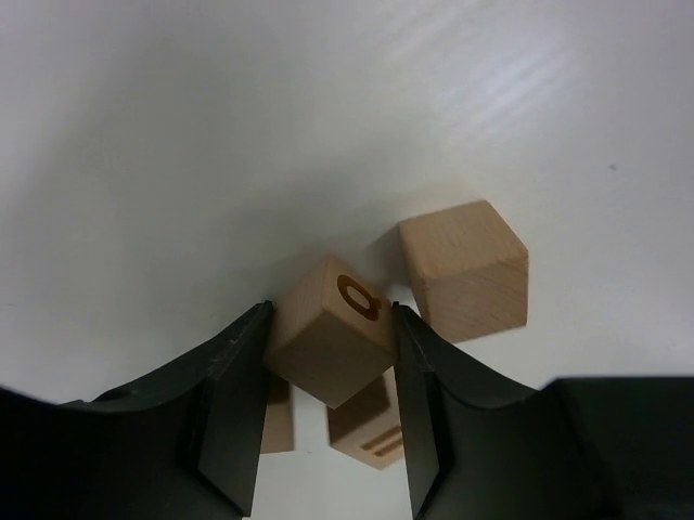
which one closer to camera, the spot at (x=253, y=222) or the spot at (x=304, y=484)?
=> The nearer one is the spot at (x=253, y=222).
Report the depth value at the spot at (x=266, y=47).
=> The spot at (x=266, y=47) sits about 103 mm away.
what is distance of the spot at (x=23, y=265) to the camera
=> Looks like 129 mm.
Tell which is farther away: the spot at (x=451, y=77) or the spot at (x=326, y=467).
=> It would be the spot at (x=326, y=467).
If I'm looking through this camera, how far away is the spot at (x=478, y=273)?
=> About 110 mm from the camera.
